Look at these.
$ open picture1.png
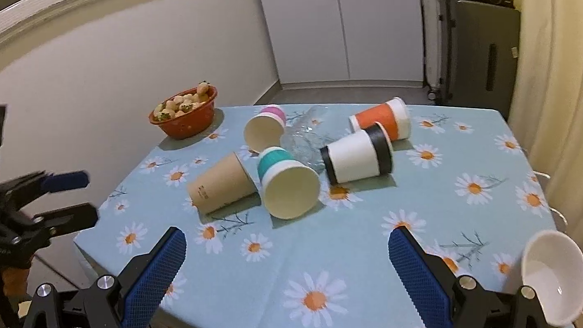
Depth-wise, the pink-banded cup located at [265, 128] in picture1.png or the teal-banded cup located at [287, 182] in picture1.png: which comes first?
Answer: The teal-banded cup.
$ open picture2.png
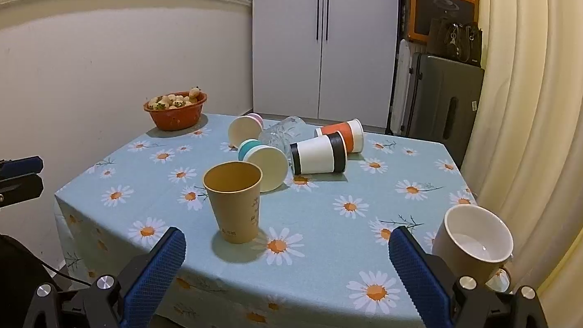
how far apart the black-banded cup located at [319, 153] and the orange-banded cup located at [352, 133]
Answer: 0.109 m.
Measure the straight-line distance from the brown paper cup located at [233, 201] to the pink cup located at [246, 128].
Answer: 0.278 m.
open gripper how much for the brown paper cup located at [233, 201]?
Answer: 0.056 m.
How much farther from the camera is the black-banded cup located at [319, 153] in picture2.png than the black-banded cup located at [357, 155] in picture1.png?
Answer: 0.108 m.
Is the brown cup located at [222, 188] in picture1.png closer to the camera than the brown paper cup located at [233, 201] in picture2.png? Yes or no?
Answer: No.
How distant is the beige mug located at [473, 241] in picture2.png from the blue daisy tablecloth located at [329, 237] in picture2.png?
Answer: 0.204 m.
